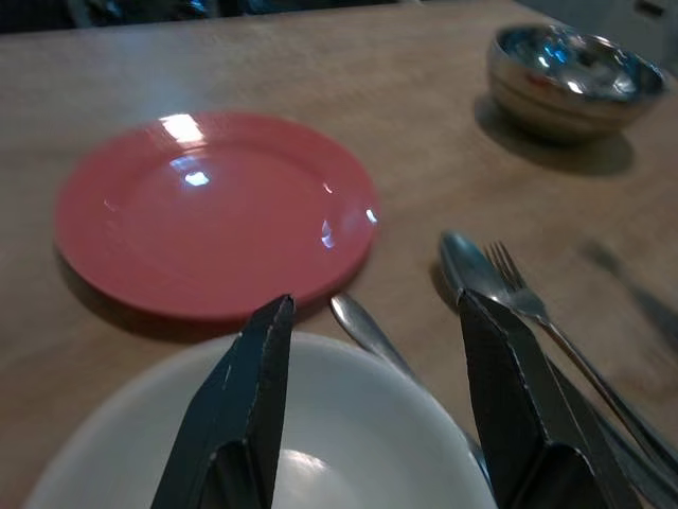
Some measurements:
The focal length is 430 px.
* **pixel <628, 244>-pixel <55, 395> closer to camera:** pixel <55, 395>
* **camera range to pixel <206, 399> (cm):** 7.3
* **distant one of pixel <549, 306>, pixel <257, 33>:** pixel <257, 33>
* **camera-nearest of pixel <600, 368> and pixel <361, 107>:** pixel <600, 368>
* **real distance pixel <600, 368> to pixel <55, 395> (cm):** 26.9
